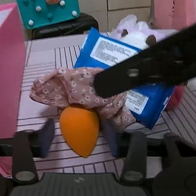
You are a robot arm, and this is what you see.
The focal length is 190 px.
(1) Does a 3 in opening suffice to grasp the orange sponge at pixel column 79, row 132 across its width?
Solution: Yes.
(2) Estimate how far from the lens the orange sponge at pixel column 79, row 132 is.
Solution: 6.6 in.
